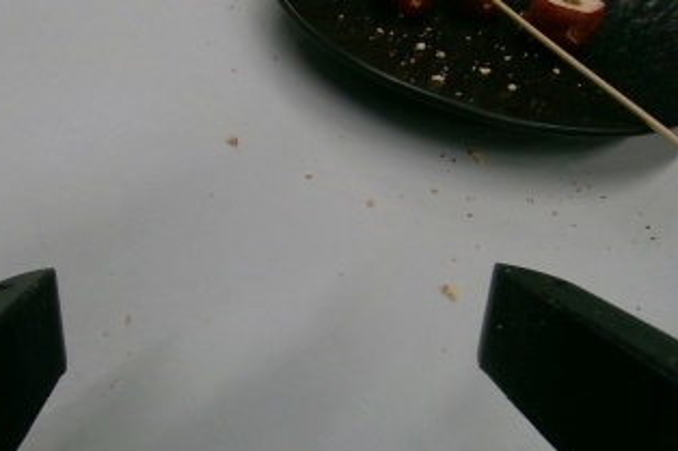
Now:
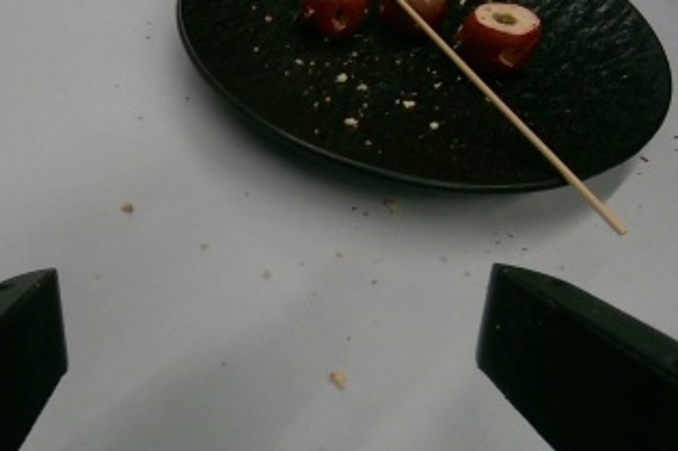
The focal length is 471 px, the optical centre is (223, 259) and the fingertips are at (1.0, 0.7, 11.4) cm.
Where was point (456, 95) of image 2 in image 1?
[525, 67]
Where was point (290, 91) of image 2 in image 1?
[378, 52]
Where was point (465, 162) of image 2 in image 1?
[550, 114]
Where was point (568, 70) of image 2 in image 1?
[626, 52]
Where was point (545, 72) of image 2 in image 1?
[603, 53]
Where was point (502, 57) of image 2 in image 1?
[569, 33]
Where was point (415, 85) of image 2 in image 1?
[487, 57]
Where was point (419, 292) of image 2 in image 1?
[513, 226]
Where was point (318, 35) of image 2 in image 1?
[394, 11]
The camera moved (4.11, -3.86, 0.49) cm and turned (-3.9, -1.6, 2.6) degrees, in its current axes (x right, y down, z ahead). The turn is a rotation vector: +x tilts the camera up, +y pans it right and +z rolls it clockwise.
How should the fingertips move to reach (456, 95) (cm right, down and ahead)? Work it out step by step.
In image 1: (525, 67)
Lens distortion: small
With the camera's turn undone = (525, 67) rotated by (3.9, 1.6, -2.6) degrees = (544, 10)
Disparity in x = 544 - 456 = 88 px
Pixels from centre = 544 - 223 = 321 px
Depth = (focal length * move right - pixels from centre * move ahead) / disparity = (471 * 4.11 - 321 * 0.49) / 88 = (1935.81 - 157.29) / 88 = 1778.52 / 88 = 20.2 cm
Right of the camera = (x - centre x) * depth / focal length = (456 - 223) * 20.2 / 471 = 10.0 cm
Down from the camera = (y - centre y) * depth / focal length = (95 - 259) * 20.2 / 471 = -7.0 cm
Offset = (right, down, depth) - fingertips = (10.0, -7.0, 20.2) - (1.0, 0.7, 11.4) = (9.0, -7.7, 8.8) cm
Between the fingers? no
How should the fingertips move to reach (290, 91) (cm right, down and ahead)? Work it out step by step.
In image 1: (378, 52)
Lens distortion: small
With the camera's turn undone = (378, 52) rotated by (3.9, 1.6, -2.6) degrees = (388, 3)
Disparity in x = 388 - 290 = 98 px
Pixels from centre = 388 - 223 = 165 px
Depth = (focal length * move right - pixels from centre * move ahead) / disparity = (471 * 4.11 - 165 * 0.49) / 98 = (1935.81 - 80.85) / 98 = 1854.96 / 98 = 18.9 cm
Right of the camera = (x - centre x) * depth / focal length = (290 - 223) * 18.9 / 471 = 2.7 cm
Down from the camera = (y - centre y) * depth / focal length = (91 - 259) * 18.9 / 471 = -6.7 cm
Offset = (right, down, depth) - fingertips = (2.7, -6.7, 18.9) - (1.0, 0.7, 11.4) = (1.7, -7.4, 7.5) cm
Between the fingers? no
